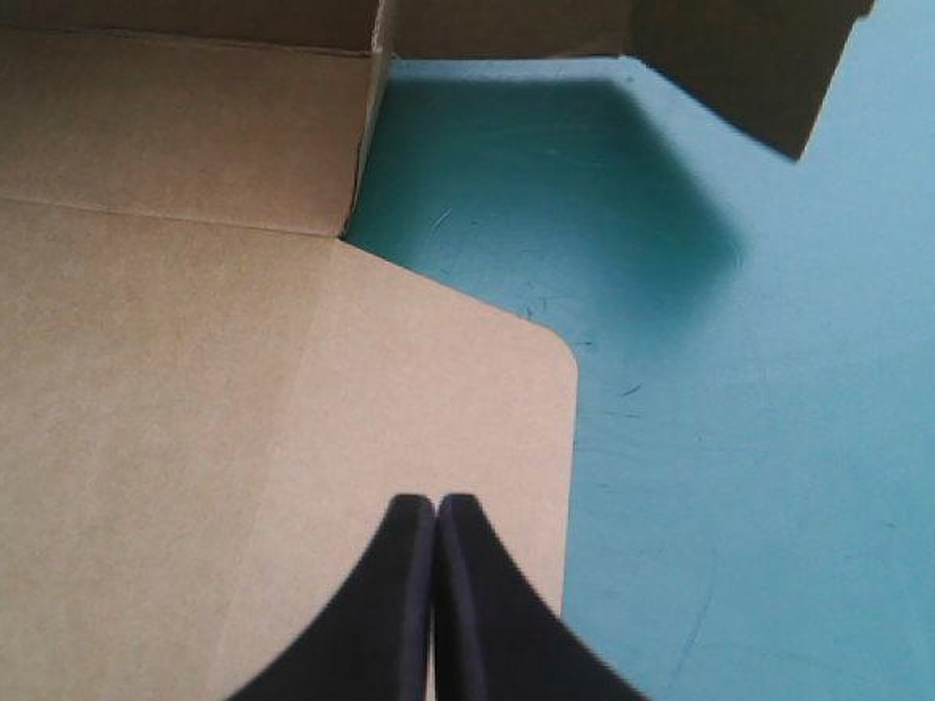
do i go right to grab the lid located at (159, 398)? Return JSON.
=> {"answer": false}
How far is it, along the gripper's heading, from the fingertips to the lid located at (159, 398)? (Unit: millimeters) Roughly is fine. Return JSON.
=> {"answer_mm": 142}
